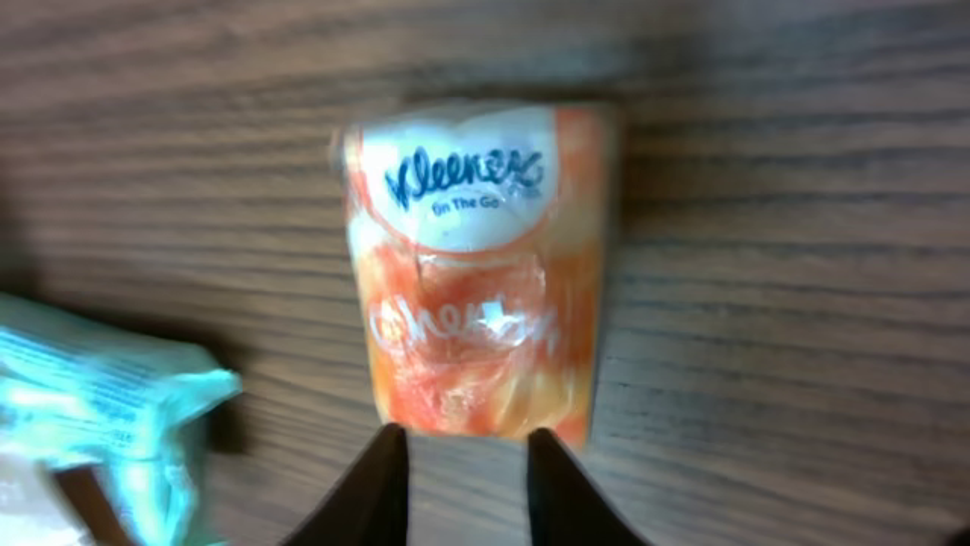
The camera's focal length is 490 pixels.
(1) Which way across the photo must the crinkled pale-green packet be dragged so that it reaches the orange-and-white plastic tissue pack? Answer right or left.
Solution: right
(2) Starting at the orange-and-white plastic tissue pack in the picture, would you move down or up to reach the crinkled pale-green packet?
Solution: down
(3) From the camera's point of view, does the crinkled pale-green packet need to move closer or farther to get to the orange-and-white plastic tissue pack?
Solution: closer
